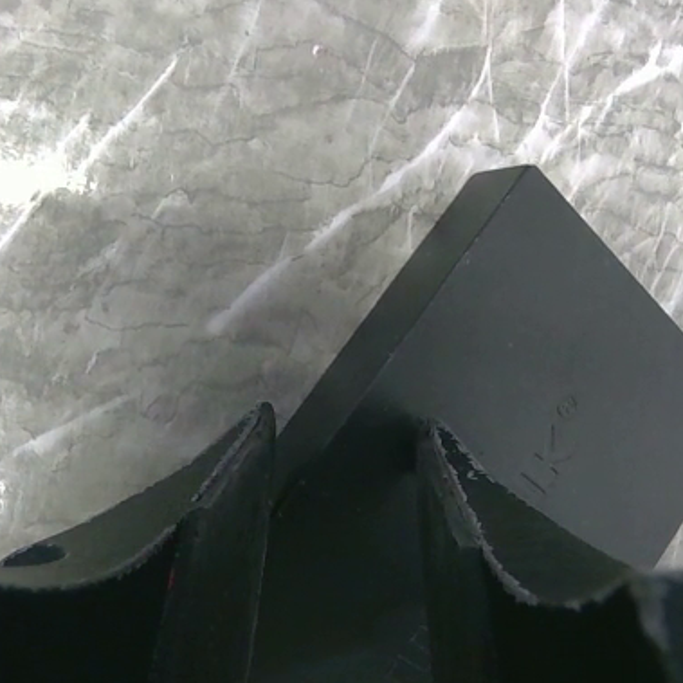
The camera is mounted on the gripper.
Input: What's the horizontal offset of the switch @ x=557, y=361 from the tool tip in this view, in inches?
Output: right: 2
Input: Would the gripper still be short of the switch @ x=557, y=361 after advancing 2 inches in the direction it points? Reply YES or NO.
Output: NO
